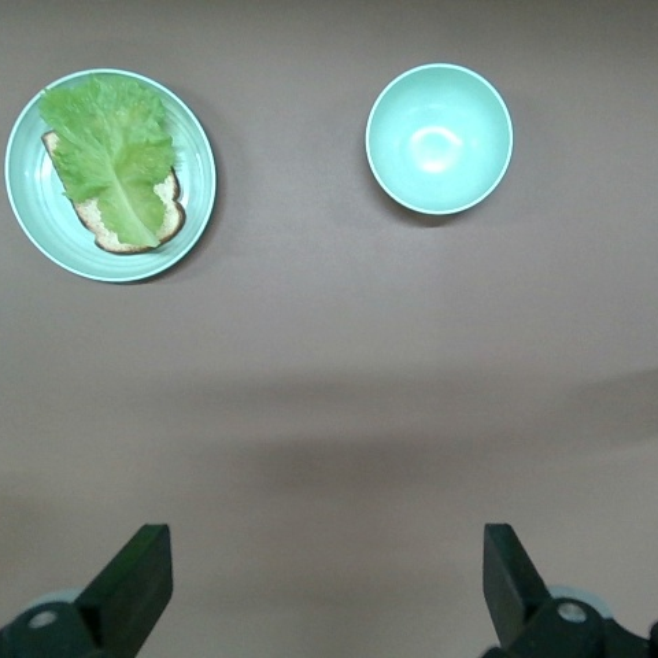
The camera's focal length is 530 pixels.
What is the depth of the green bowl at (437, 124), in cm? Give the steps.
Physical size ≈ 13.7 cm
Opposite edges: (439, 63), (439, 214)
Size in pixels = 214 - 63 = 151 px
Depth = focal length * physical size / size in pixels = 530 * 13.7 / 151 = 48.1 cm
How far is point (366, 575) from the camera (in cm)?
58.8
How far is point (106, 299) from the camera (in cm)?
54.6
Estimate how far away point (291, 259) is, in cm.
54.7
